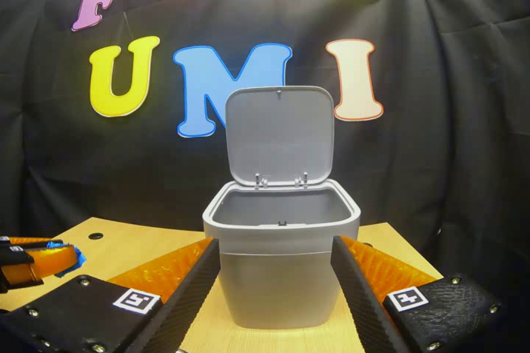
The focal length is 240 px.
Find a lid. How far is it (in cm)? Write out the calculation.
Position in the image: (280, 120)
Endpoints: (226, 135), (333, 135)
Span in the image = 333 − 226 = 107 px
True span ≈ 19.6 cm
Depth = focal length × true span ÷ span in the image = 240 × 19.6 ÷ 107 = 44.0 cm
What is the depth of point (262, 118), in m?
0.42
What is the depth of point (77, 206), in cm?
63.4
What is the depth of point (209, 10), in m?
0.63
